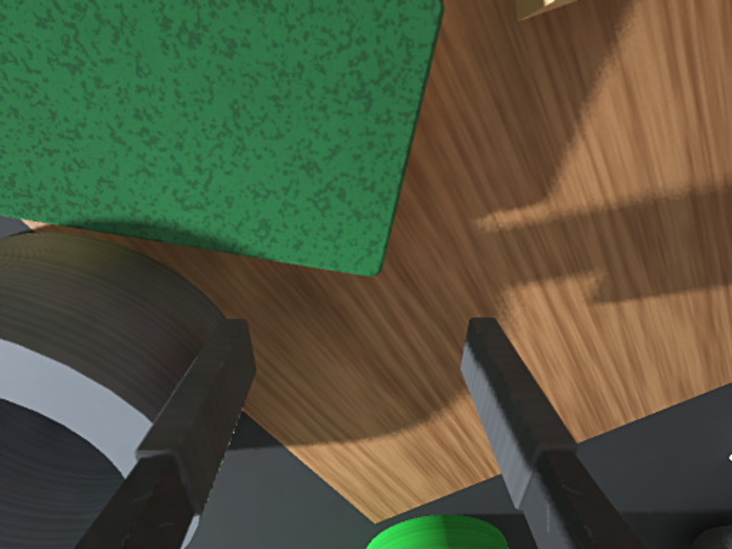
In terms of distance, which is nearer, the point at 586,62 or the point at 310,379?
the point at 586,62

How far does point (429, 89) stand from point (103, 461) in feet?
0.61

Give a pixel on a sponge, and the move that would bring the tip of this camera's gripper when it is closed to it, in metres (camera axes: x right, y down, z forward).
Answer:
(216,120), offset (-0.030, -0.055, -0.030)

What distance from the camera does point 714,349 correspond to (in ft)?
0.45

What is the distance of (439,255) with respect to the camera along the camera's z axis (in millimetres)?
114

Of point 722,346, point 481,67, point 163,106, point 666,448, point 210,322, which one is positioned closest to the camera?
point 163,106

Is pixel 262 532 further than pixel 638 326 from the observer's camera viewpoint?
Yes

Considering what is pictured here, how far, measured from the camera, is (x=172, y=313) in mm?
101

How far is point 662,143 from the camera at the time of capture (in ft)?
0.33

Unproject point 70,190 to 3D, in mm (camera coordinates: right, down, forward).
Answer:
(-68, -19, 76)

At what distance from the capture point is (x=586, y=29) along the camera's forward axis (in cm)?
8.7

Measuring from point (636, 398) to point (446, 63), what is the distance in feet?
0.53

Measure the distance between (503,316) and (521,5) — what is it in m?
0.10

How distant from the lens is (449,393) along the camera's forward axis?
0.14m

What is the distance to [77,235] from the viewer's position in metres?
0.11

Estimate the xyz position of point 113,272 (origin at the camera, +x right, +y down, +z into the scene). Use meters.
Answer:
(-0.075, -0.001, 0.097)

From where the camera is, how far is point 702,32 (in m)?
0.09

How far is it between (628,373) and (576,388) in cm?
2.2
